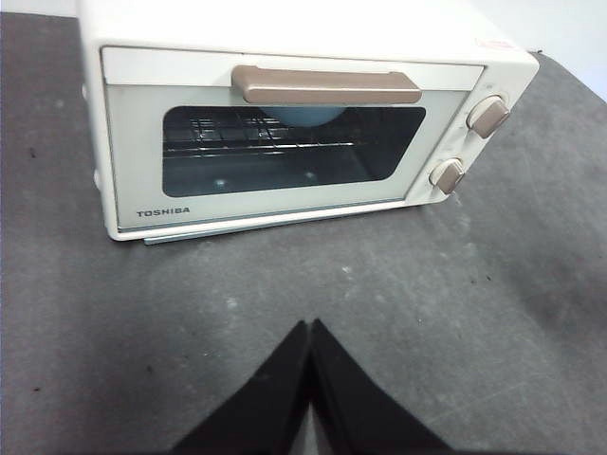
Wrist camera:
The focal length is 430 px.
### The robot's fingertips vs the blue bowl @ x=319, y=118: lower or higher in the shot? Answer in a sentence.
The robot's fingertips are lower in the shot.

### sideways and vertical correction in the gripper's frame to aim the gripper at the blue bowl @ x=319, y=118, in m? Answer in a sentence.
Move 0.006 m right and 0.034 m up.

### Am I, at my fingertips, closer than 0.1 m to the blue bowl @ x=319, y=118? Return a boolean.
false

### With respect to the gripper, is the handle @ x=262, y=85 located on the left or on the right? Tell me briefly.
My answer: left.

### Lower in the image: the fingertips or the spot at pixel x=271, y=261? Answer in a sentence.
In the image, the fingertips appear lower than the spot at pixel x=271, y=261.

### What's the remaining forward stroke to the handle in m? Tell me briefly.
Looks like 0.168 m.

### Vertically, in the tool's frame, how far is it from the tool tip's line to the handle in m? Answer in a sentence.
Nudge it 0.060 m up.

